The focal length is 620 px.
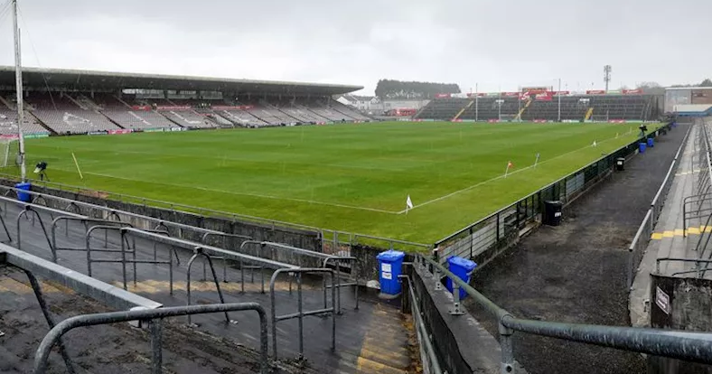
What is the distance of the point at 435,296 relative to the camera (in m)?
7.00

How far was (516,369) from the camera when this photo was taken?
13.5 ft

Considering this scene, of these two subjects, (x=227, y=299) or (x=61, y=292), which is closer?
(x=61, y=292)

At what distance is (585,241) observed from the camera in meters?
19.2

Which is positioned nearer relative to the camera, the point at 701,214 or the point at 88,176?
the point at 701,214

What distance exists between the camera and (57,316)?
681 centimetres

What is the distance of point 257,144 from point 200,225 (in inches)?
1505

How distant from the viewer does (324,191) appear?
2935cm

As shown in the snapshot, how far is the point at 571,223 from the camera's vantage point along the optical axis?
2220cm

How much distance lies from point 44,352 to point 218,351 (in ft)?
13.1

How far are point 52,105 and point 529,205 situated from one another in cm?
7327

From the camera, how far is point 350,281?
14140 millimetres

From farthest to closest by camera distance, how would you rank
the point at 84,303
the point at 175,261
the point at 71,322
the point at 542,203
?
the point at 542,203, the point at 175,261, the point at 84,303, the point at 71,322

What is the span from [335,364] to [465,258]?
8.47 m

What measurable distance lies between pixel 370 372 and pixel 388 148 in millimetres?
45748

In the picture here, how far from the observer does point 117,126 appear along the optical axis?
7826 cm

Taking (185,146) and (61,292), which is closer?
(61,292)

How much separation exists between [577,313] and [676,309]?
3238mm

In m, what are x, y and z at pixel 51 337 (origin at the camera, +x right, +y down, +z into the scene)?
(-1.40, 0.69, 2.80)

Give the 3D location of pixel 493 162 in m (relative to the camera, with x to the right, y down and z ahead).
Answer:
(9.43, -1.65, 42.81)

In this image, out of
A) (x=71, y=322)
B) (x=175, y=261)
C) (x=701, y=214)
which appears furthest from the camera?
(x=701, y=214)

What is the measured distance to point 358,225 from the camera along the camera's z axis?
72.0 feet

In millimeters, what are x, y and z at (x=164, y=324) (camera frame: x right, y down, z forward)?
(-2318, 1674, 7406)
